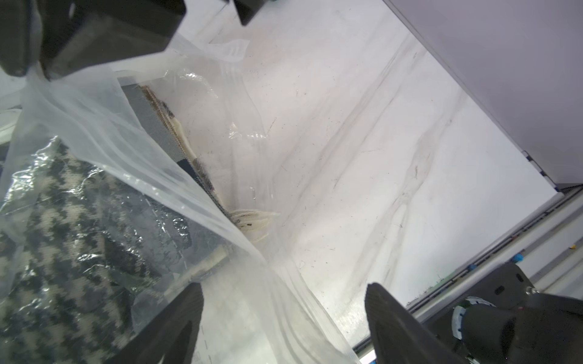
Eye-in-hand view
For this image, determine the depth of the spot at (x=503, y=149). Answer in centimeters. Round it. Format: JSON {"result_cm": 35}
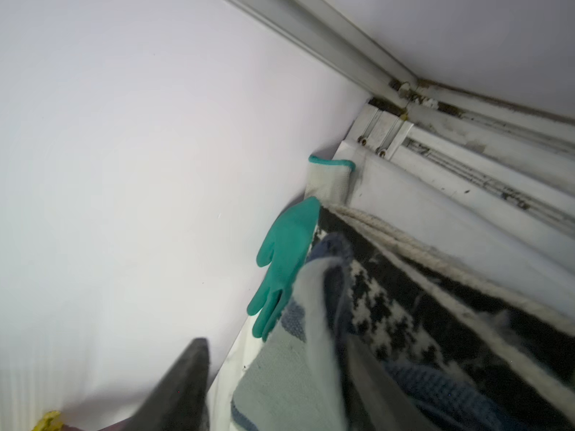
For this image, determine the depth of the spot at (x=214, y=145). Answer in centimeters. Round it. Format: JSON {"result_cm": 24}
